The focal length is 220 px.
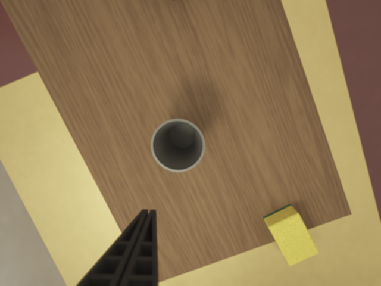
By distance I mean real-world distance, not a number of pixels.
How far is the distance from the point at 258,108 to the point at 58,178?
393mm

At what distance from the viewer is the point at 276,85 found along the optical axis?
0.381 m

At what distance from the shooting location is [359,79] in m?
1.228

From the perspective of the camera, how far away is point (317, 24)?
363mm

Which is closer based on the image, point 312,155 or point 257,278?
point 312,155

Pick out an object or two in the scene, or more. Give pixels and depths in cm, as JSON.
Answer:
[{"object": "sponge", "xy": [290, 234], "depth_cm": 38.8}, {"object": "cup", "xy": [177, 145], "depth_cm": 40.1}]

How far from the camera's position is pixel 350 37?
1193mm

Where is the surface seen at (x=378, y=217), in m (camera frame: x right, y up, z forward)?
(0.351, -0.139, 0.419)

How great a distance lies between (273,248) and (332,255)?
0.378 ft

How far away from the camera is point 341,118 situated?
0.389m

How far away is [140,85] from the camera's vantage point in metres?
0.388

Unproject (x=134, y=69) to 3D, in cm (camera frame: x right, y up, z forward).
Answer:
(-9.6, 12.6, 38.4)

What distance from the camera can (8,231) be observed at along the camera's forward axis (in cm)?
56.2

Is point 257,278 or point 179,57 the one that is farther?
point 257,278

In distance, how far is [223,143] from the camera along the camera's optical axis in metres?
0.402

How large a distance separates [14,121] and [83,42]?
19.4 centimetres

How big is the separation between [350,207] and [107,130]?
470 mm
